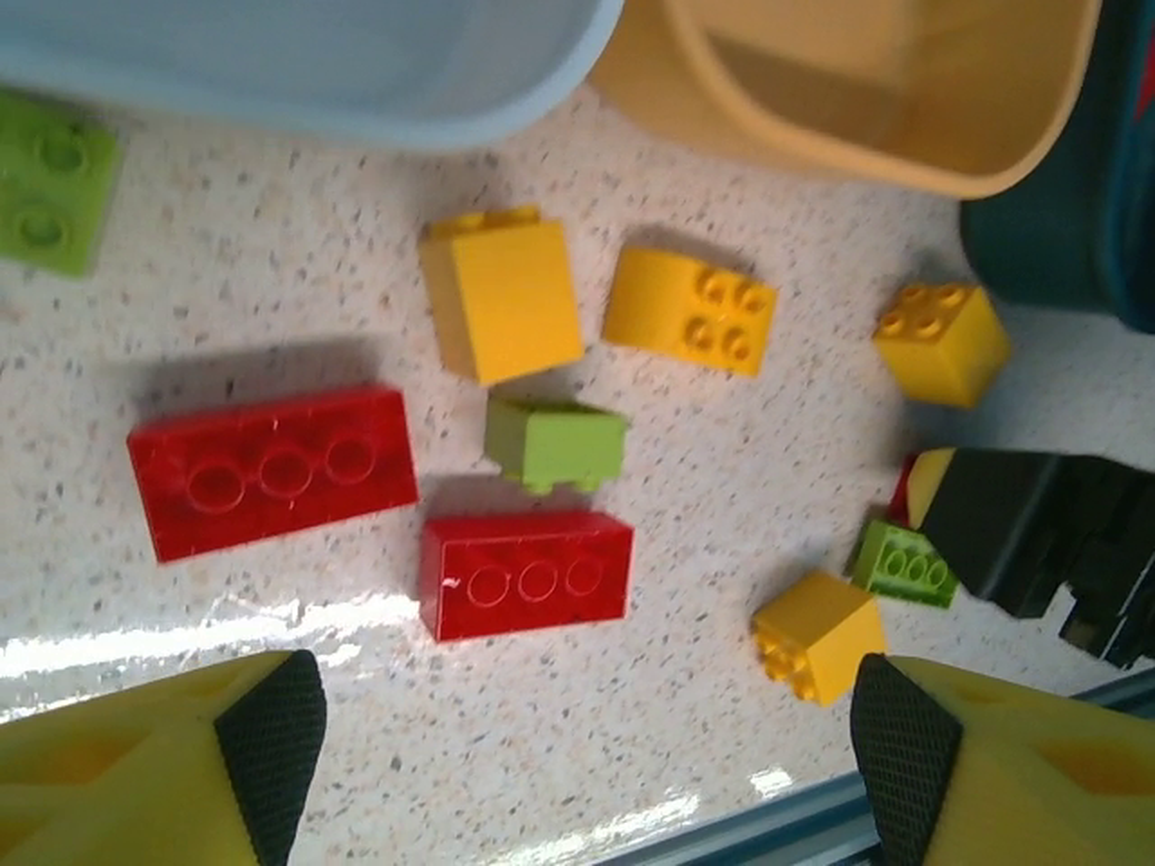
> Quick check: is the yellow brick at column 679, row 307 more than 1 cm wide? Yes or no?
Yes
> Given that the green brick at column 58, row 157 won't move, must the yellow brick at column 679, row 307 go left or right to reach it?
Left
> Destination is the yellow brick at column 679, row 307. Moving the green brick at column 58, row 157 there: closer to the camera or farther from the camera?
Farther
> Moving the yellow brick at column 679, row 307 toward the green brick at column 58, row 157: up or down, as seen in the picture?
Up
